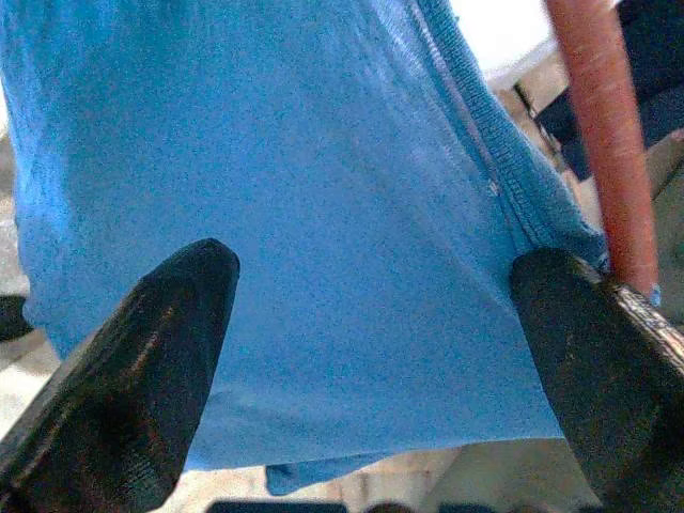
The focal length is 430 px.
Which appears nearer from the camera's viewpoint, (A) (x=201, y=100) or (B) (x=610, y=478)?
(B) (x=610, y=478)

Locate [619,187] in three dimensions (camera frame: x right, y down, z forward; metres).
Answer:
(0.053, -0.013, 0.081)

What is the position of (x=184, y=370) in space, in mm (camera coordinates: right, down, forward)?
(-26, 19, 72)

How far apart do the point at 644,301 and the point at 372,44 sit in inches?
2.84

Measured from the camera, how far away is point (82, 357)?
0.06 m

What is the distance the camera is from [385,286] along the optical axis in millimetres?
112

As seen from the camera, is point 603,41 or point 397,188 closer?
point 603,41

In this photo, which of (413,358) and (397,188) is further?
(413,358)

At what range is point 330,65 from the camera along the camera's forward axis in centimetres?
10.3

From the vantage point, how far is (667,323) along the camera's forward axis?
0.07 metres

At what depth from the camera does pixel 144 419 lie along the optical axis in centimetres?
6.1

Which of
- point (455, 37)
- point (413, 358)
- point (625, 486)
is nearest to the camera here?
point (625, 486)

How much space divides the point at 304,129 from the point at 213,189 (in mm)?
41

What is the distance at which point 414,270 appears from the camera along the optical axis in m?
0.10

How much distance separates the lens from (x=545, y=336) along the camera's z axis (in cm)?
8.6

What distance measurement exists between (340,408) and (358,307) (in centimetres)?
3.8

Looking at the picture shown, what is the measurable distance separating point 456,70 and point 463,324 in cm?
6.3

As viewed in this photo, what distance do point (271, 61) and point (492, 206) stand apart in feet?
0.22

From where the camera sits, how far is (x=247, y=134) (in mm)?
122

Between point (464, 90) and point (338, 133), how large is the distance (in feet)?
0.10

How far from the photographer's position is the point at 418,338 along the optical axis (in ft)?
0.41

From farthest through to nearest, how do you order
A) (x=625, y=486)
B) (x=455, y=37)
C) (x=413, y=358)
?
1. (x=413, y=358)
2. (x=455, y=37)
3. (x=625, y=486)

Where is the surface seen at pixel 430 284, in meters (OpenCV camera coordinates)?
(0.024, 0.008, 0.115)
